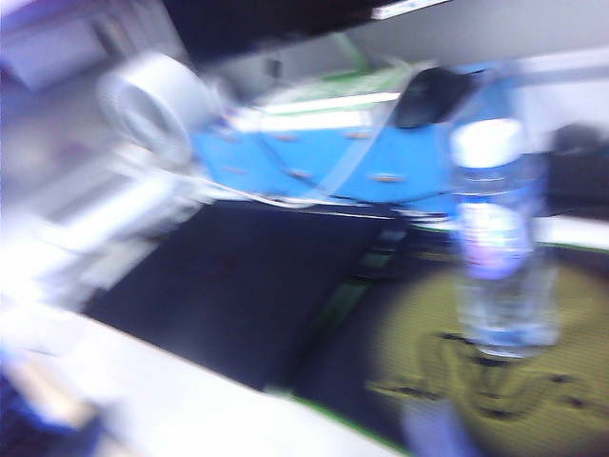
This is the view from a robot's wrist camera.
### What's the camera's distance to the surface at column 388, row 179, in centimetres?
54 cm

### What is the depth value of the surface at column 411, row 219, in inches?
20 in

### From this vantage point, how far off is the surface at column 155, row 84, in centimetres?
82 cm

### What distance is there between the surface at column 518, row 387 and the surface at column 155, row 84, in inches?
30 in

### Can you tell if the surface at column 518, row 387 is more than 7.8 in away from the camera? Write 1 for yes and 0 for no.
1

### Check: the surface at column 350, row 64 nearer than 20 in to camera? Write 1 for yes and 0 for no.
0

